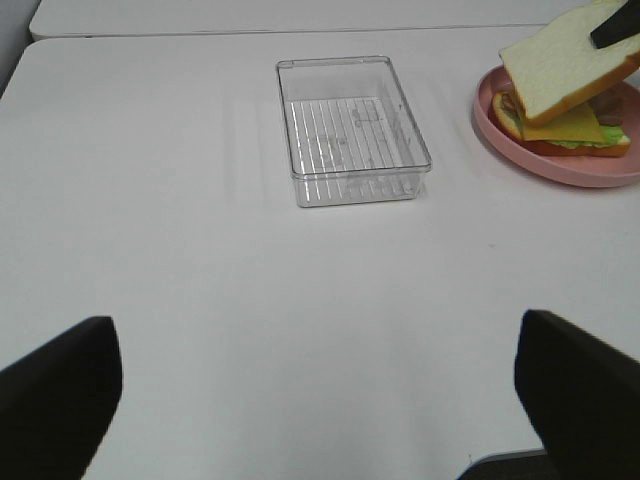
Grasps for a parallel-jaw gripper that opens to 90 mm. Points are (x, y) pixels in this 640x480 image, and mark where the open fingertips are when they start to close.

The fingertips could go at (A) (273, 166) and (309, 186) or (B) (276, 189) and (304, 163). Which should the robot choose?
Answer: B

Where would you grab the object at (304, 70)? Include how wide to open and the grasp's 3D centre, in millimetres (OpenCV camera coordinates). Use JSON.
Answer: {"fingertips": [[381, 132], [417, 110]], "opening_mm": 59, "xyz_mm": [90, -107, 544]}

